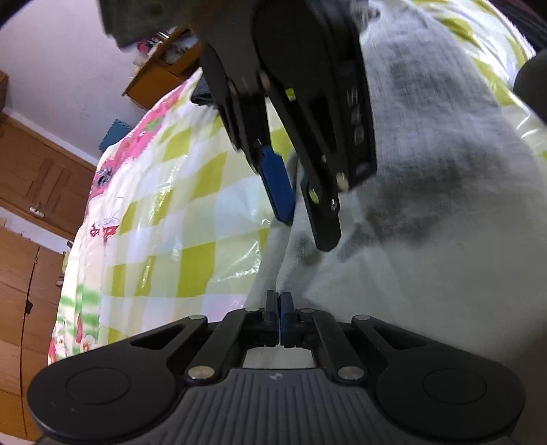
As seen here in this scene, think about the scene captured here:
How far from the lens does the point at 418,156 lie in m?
0.142

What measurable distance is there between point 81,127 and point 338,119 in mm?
2938

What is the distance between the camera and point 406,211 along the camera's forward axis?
5.40 inches

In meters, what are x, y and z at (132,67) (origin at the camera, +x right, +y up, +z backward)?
(-1.088, 1.303, -1.399)

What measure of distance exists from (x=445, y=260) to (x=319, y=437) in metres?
0.114

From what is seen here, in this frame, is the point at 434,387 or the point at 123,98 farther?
the point at 123,98

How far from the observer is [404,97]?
159 millimetres

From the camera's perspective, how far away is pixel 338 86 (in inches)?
2.89

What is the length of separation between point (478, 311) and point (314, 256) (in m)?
0.112

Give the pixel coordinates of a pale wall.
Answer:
[68, 61]

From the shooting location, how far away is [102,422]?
33 millimetres

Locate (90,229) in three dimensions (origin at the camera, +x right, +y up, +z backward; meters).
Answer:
(-0.561, 0.030, -0.627)

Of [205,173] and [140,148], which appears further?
[140,148]

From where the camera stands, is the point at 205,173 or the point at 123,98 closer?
the point at 205,173

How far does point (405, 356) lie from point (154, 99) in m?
1.680

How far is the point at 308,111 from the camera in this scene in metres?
0.092

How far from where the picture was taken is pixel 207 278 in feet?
0.767

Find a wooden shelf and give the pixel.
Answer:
(161,72)

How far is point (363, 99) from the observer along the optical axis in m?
0.082
